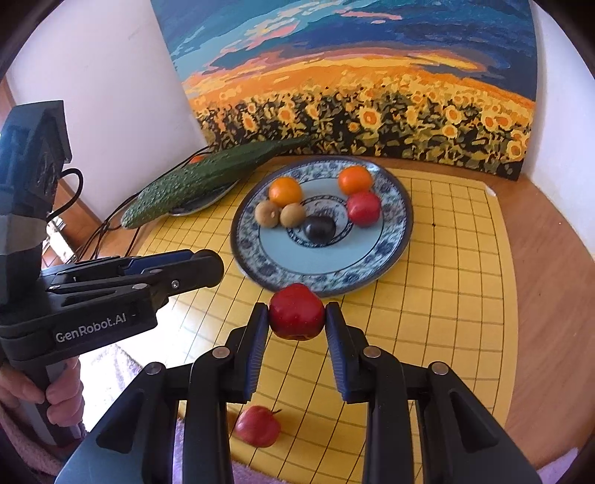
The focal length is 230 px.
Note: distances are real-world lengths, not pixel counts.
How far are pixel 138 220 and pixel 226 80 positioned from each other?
0.784ft

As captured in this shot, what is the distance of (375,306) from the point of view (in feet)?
0.541

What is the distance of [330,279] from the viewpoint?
0.178 metres

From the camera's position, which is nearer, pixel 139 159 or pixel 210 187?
pixel 210 187

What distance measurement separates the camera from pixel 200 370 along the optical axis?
0.064m

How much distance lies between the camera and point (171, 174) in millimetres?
293

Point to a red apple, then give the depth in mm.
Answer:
[296, 312], 109 mm

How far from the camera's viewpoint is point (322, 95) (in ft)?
0.757

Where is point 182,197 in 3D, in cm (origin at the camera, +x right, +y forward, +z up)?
(-15.2, 26.6, 6.9)

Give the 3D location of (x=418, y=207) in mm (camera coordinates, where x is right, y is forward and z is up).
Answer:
(121, 206, 43)

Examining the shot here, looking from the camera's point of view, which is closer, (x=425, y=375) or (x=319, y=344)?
(x=425, y=375)

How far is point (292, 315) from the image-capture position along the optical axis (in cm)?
10.8

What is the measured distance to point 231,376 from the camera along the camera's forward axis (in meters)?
0.068

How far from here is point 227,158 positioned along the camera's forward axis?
0.864 ft

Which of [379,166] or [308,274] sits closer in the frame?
[308,274]

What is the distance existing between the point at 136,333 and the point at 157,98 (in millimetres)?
439

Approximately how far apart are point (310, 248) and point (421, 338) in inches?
4.78

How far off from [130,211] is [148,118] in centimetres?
20.5
